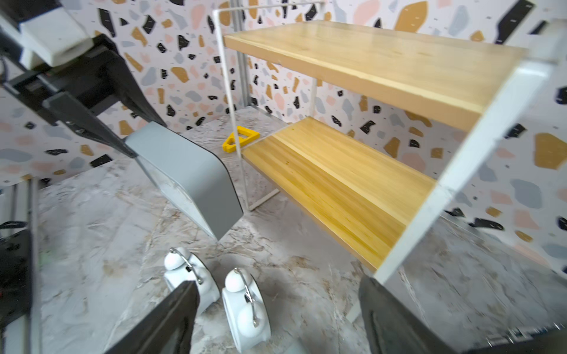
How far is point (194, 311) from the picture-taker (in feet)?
0.308

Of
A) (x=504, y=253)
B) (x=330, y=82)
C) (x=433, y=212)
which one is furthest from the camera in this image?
(x=504, y=253)

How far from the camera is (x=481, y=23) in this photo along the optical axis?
33.0 cm

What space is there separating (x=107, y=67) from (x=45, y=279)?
41.9 centimetres

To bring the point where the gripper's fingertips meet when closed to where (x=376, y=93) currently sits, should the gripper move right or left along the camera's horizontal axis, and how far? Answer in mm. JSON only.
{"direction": "right", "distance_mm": 70}

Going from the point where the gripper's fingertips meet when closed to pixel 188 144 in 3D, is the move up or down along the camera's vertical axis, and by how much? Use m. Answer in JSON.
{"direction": "up", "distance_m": 0.080}

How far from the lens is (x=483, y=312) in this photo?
0.329 meters

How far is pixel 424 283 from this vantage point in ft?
1.188

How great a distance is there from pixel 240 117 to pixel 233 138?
16.9 cm

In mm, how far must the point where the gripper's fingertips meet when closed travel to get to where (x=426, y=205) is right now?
123

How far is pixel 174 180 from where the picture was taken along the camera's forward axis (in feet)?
0.564

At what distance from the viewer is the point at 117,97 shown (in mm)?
252

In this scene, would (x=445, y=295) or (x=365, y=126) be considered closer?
(x=445, y=295)

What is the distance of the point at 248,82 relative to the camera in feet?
2.850

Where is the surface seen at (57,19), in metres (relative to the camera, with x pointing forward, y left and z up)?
(0.142, 0.159, 0.105)

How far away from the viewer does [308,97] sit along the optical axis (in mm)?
671

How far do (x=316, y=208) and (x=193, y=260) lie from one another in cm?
20.3

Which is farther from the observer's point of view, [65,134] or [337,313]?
[65,134]

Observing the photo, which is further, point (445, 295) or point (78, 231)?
point (78, 231)

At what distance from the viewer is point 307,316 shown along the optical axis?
0.328 meters

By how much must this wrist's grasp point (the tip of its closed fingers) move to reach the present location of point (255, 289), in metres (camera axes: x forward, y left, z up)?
(0.182, 0.034, -0.097)

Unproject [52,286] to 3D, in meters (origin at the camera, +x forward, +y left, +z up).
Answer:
(0.365, 0.420, -0.191)

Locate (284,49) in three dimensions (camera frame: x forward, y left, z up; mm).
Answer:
(211, -5, 126)

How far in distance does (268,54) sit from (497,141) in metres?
0.197

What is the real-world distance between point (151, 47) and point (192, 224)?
1.788 feet

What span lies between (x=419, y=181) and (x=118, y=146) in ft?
1.367

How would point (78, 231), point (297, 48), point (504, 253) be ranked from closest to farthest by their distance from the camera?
point (297, 48) → point (504, 253) → point (78, 231)
